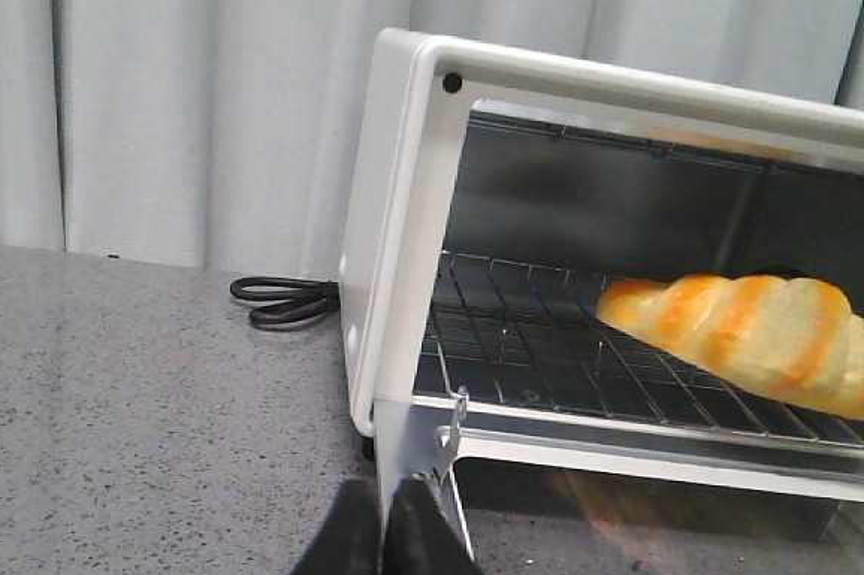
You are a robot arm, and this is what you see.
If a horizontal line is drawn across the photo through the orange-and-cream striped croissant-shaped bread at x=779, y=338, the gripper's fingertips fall below it.
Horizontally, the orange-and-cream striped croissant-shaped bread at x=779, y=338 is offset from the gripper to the right.
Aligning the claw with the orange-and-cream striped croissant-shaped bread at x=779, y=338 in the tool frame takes 17.7 centimeters to the right and 5.0 centimeters down.
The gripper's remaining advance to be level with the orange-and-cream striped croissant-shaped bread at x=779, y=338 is 20.7 centimeters.
